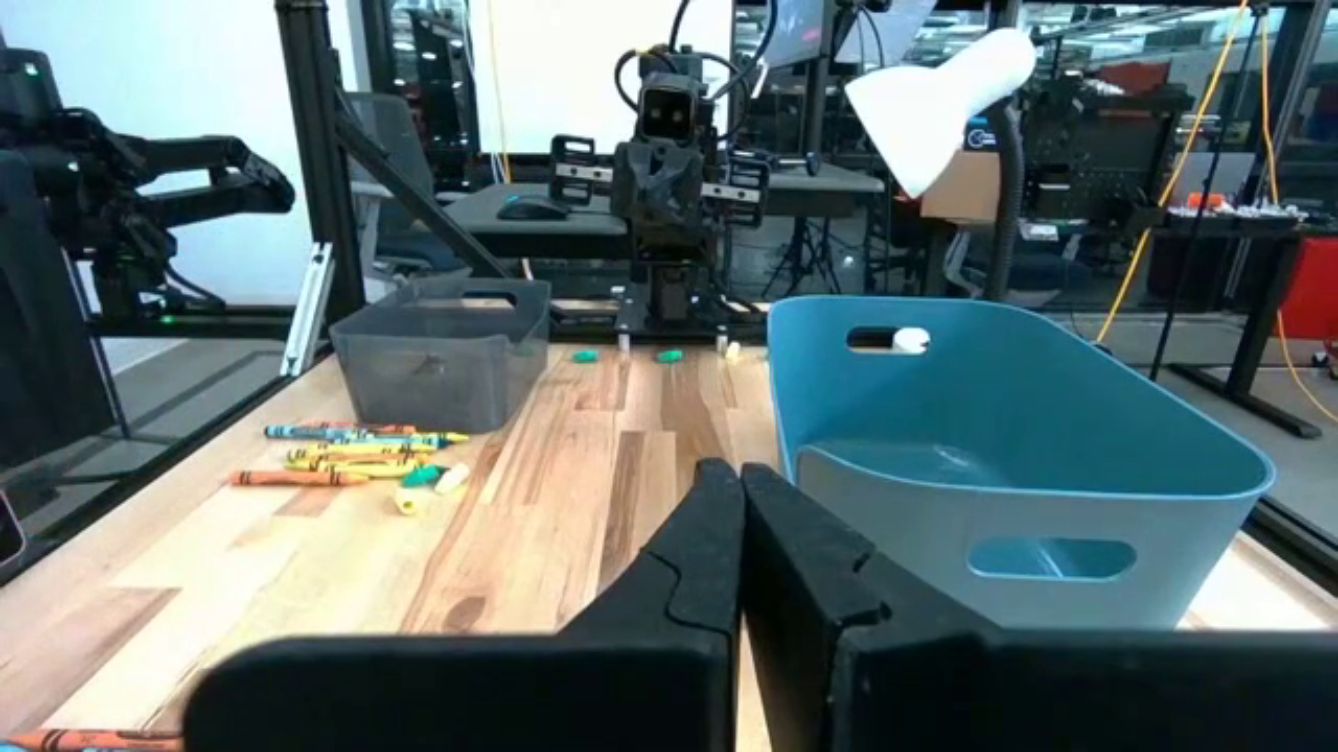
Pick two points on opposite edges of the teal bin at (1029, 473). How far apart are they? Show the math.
Physical size ≈ 28.2 cm
Edges: (770, 321), (1203, 579)
Apparent size = √((1203 - 770)² + (579 - 321)²) = 504 px
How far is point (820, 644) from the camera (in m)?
0.064
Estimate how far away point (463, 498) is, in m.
0.452
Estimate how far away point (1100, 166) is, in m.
2.150
